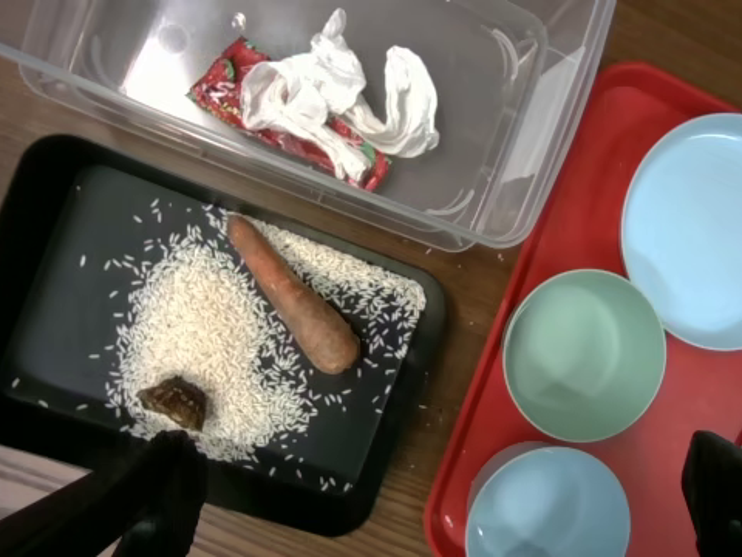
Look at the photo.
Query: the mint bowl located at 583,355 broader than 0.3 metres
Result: no
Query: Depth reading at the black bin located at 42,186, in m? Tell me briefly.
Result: Roughly 0.313 metres.
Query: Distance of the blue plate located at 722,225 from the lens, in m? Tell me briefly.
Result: 0.404 metres or so.
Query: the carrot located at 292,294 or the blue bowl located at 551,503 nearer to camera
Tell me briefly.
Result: The carrot, it seems.
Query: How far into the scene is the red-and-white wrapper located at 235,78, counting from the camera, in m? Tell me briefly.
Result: About 0.325 metres.
